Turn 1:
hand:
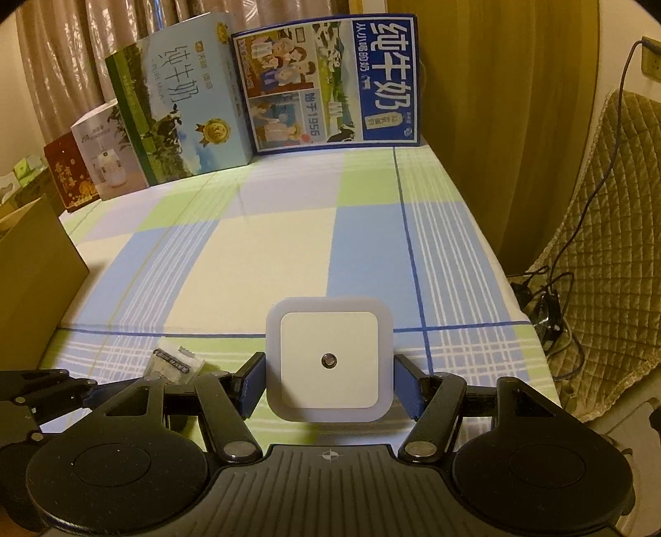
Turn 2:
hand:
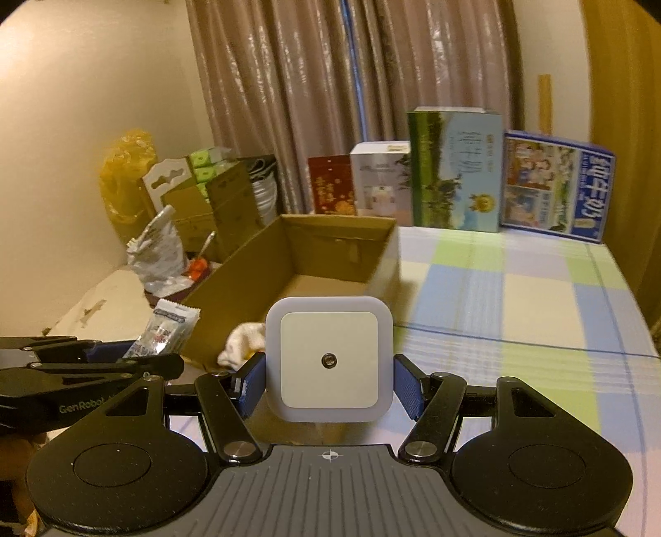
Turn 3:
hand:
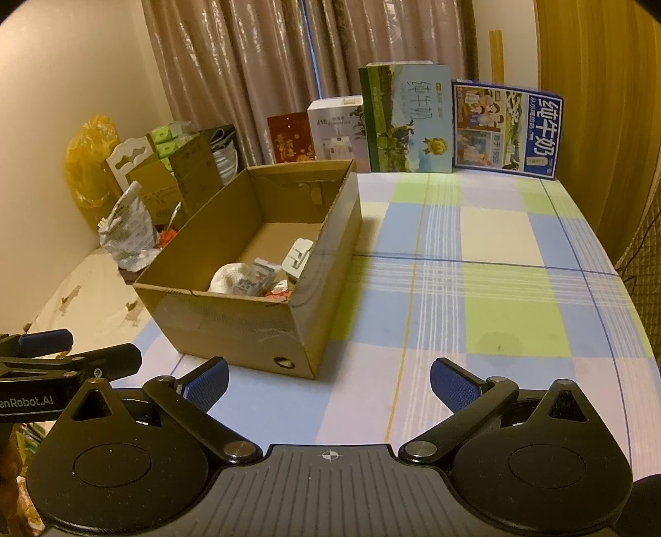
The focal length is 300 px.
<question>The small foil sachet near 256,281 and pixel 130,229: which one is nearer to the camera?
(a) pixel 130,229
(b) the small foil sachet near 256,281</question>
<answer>b</answer>
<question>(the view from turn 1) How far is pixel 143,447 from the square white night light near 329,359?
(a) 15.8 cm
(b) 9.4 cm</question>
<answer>b</answer>
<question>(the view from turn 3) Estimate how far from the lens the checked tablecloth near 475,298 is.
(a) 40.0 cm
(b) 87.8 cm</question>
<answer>a</answer>
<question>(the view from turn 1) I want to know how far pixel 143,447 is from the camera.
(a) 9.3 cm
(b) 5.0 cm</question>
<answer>b</answer>
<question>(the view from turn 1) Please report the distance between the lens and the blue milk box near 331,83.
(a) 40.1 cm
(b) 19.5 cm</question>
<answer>a</answer>
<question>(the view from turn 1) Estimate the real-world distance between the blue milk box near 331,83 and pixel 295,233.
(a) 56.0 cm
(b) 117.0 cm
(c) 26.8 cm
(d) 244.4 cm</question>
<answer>c</answer>
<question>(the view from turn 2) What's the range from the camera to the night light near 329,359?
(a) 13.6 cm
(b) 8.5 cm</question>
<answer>a</answer>
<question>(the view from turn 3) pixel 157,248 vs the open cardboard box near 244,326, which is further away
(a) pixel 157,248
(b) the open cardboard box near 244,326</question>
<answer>a</answer>
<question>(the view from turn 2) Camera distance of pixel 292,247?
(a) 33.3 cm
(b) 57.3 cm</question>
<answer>b</answer>
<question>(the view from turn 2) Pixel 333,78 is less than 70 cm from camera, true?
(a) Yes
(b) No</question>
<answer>b</answer>
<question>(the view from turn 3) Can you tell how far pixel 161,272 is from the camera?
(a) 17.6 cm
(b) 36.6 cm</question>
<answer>b</answer>
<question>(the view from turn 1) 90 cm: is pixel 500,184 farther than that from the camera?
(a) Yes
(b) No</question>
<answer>b</answer>
